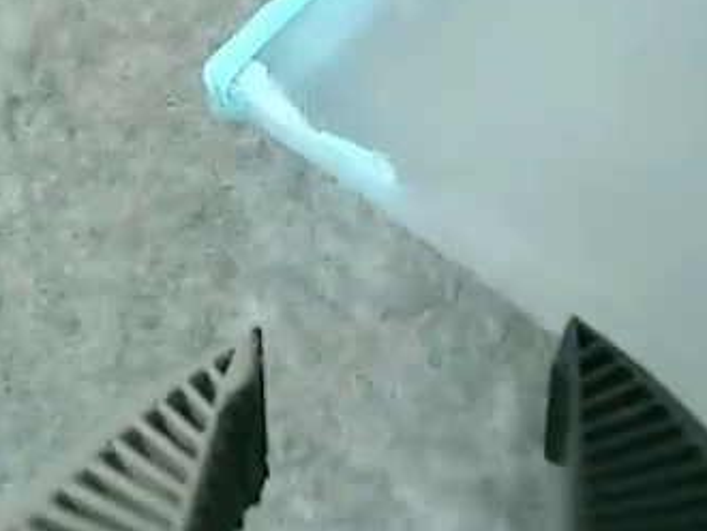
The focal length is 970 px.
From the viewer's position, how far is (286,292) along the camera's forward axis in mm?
224

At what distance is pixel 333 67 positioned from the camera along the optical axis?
231 mm

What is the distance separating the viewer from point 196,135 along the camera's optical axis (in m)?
0.237

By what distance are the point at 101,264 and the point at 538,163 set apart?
4.42 inches

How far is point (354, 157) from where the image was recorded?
0.735ft

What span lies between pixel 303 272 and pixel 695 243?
0.088 m

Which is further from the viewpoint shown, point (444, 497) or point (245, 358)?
point (444, 497)

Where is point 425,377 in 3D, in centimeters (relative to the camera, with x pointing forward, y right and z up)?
(21.3, 1.6, -2.4)

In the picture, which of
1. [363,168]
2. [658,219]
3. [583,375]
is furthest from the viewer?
[363,168]

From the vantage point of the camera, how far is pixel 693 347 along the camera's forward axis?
0.577 feet

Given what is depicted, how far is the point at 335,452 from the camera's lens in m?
0.214

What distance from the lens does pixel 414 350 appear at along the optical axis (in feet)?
0.704

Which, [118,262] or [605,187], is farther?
[118,262]

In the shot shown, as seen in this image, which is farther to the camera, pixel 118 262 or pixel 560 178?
pixel 118 262

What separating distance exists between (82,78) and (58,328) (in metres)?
0.065

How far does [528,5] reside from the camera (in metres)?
0.211

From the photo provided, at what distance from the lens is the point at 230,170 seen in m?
0.233

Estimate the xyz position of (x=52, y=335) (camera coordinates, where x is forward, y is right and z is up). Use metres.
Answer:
(0.236, -0.072, -0.017)

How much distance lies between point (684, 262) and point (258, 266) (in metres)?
0.097

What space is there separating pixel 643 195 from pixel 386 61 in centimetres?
7.5

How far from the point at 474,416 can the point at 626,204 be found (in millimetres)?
58

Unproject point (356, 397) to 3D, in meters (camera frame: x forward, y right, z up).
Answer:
(0.216, 0.001, -0.029)

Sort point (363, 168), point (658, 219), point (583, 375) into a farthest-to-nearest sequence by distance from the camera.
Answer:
point (363, 168)
point (658, 219)
point (583, 375)
